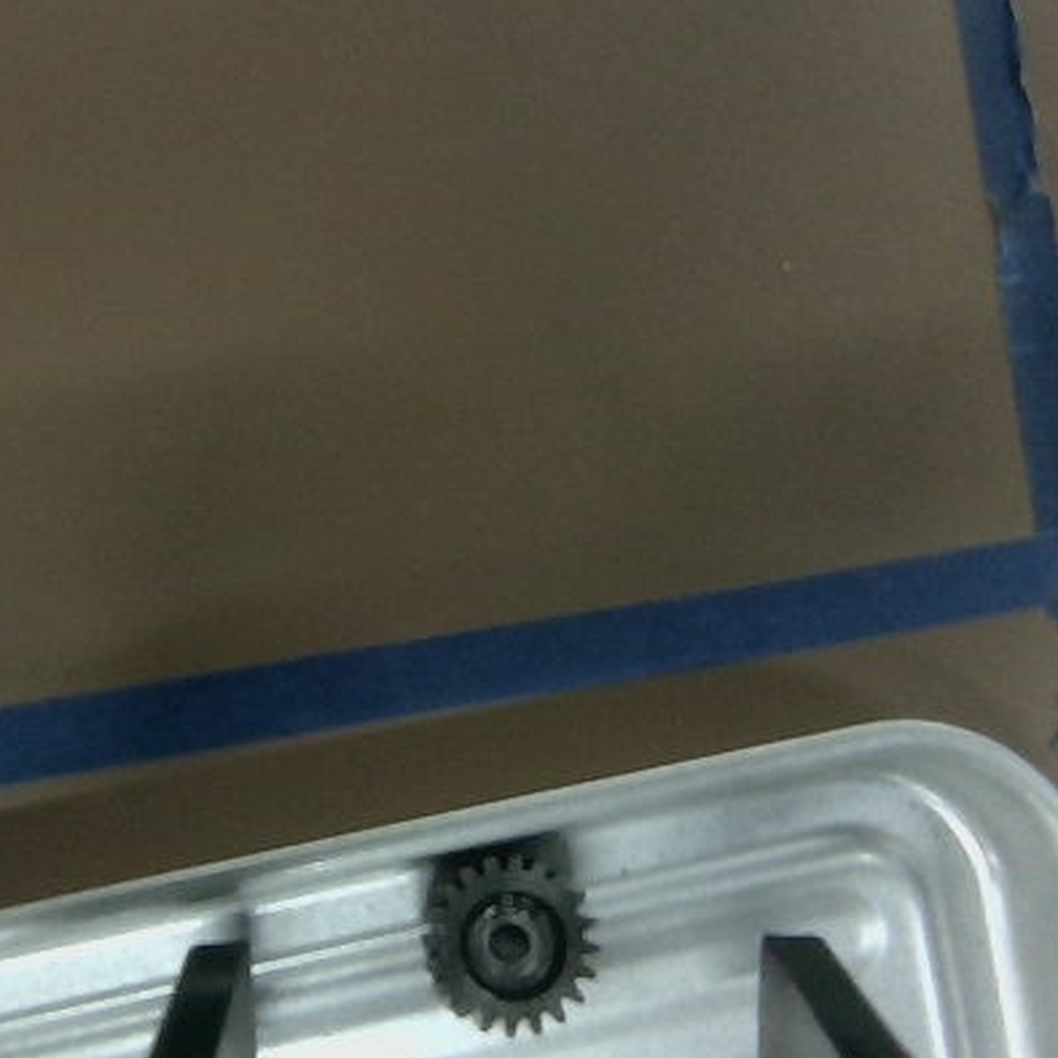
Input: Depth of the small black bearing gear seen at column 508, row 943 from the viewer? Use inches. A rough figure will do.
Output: 6
